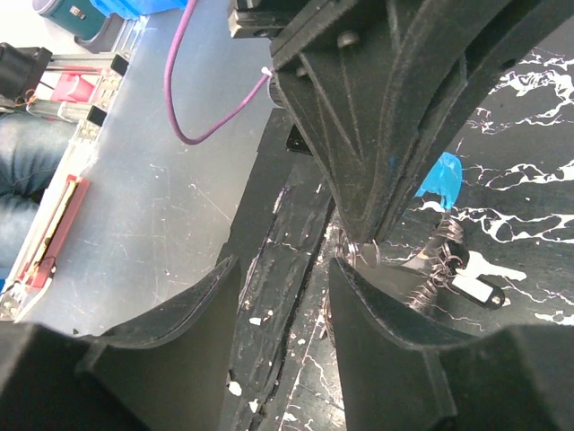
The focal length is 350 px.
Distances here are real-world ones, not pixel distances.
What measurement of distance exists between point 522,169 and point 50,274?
693mm

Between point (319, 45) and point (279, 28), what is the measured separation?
0.070 feet

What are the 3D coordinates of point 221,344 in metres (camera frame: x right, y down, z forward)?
(-0.019, 0.037, 0.103)

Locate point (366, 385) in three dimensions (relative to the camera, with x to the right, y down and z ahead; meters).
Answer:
(0.017, 0.036, 0.075)

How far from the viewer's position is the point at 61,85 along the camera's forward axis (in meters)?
0.755

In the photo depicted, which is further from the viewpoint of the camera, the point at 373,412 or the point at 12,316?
the point at 12,316

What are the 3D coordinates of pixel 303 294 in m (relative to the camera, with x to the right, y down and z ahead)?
(0.018, 0.082, 0.385)

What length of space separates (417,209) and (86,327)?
0.497 m

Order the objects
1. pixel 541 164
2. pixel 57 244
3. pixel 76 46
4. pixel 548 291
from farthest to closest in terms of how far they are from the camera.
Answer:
pixel 76 46 > pixel 57 244 > pixel 541 164 > pixel 548 291

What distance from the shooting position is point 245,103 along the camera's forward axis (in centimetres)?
49.4

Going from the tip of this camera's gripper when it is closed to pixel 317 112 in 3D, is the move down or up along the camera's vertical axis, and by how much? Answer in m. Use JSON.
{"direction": "up", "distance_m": 0.063}

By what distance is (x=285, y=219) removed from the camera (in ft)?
1.361

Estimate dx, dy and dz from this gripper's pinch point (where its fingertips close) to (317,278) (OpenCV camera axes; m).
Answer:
(0.034, 0.045, 0.234)

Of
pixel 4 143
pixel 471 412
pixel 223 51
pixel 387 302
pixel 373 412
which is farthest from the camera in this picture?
pixel 4 143

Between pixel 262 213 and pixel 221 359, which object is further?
pixel 262 213

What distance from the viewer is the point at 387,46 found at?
103 millimetres

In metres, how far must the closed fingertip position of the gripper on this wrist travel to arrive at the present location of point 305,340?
0.243

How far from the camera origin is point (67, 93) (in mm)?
715

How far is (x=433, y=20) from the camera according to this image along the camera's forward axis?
0.242 feet

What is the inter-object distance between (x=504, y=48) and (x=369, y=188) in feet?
0.190

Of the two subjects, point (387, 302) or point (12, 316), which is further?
point (12, 316)

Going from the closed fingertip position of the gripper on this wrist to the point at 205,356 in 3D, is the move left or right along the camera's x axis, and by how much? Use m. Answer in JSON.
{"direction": "left", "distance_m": 0.018}

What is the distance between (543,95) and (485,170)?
8.5 cm

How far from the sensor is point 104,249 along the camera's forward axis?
555 mm

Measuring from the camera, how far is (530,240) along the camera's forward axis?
11.60 inches

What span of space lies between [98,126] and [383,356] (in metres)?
0.734

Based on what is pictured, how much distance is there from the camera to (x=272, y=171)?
0.441 metres
